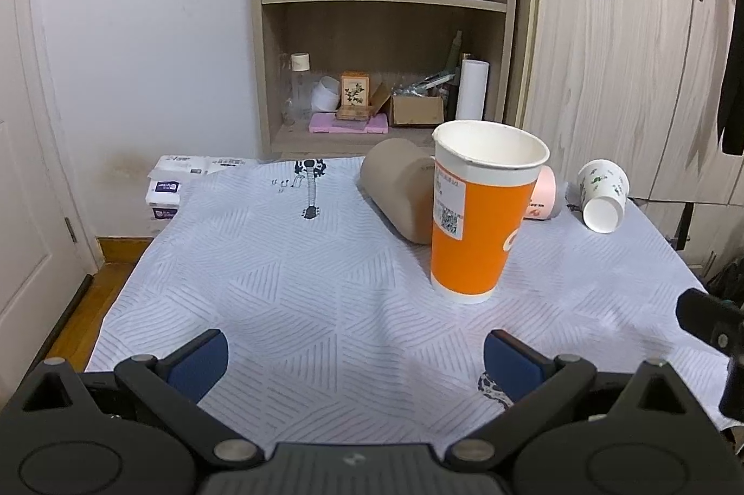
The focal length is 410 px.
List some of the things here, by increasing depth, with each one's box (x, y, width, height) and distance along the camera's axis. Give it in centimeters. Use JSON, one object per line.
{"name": "orange paper cup", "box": [431, 120, 118, 183], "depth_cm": 24.6}
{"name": "pink cup", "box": [525, 166, 31, 54], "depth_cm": 40.4}
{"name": "white paper roll", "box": [456, 60, 33, 60], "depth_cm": 77.7}
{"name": "cardboard box", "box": [389, 95, 56, 31], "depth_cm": 86.5}
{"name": "clear glass bottle", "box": [290, 53, 23, 69], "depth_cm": 87.9}
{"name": "cardboard box", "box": [341, 71, 31, 36], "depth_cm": 91.5}

